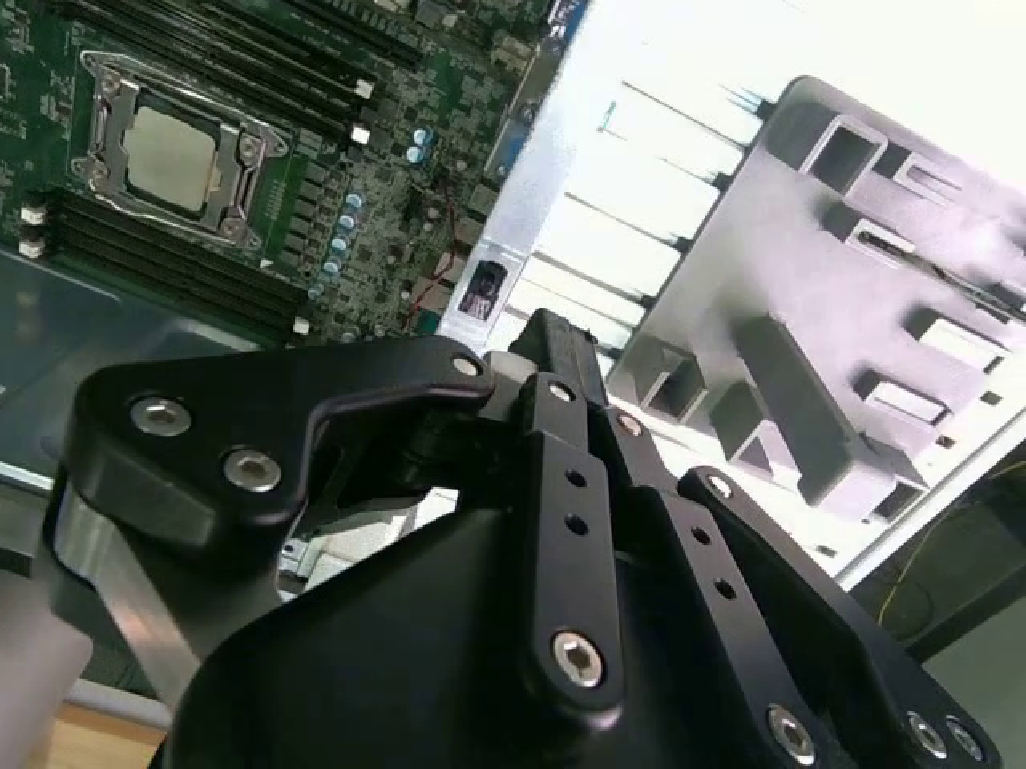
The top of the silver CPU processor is 3.3 cm above the tabletop.
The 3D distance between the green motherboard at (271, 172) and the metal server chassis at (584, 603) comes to 31.9 cm.
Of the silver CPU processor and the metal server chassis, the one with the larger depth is the silver CPU processor.
